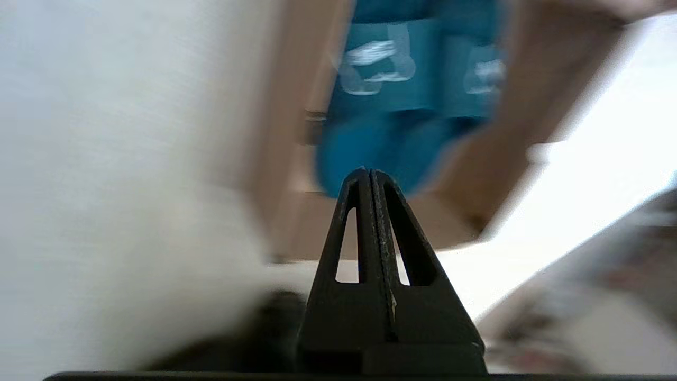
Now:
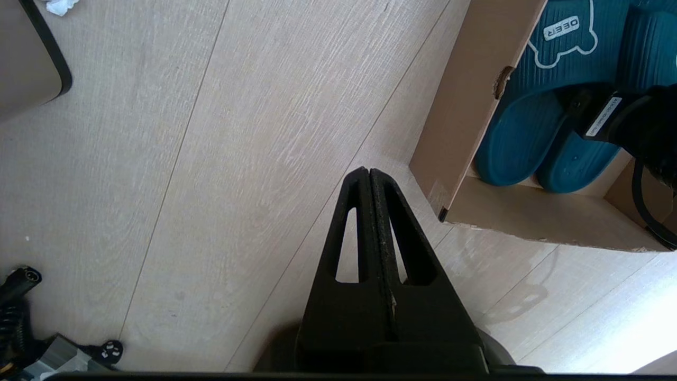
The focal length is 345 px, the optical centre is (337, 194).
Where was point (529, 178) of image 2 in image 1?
hidden
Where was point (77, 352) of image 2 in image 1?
out of view
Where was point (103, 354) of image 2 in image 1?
out of view
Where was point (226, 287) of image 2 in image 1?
[24, 358]
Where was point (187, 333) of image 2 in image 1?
out of view
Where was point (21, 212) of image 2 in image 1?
out of view
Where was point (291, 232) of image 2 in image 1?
[101, 281]
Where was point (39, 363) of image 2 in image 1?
out of view
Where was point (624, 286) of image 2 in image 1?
[453, 253]
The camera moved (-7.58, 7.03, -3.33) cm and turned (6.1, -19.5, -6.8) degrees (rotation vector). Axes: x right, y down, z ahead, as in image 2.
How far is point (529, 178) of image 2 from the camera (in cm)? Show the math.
In image 1: hidden, so can't triangulate
Depth ≈ 45.2 cm
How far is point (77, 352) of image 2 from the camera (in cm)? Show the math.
In image 1: out of view, so can't triangulate
Depth ≈ 58.2 cm
